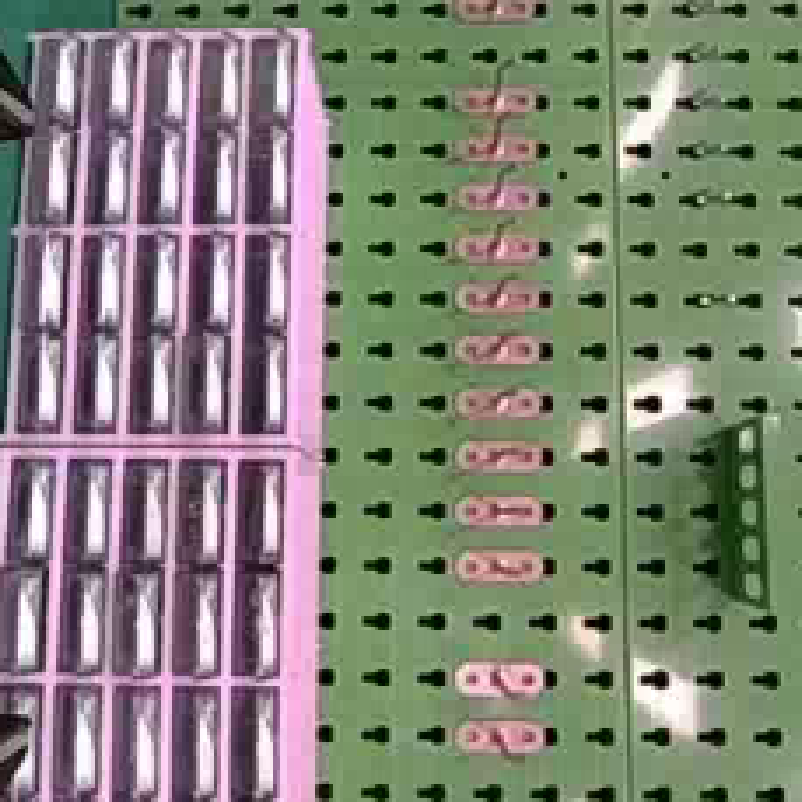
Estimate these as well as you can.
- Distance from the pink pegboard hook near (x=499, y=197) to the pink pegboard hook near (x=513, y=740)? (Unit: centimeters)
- Looks like 50.1 cm.
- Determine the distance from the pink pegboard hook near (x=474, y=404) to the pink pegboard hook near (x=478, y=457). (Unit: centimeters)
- 4.9 cm or so.
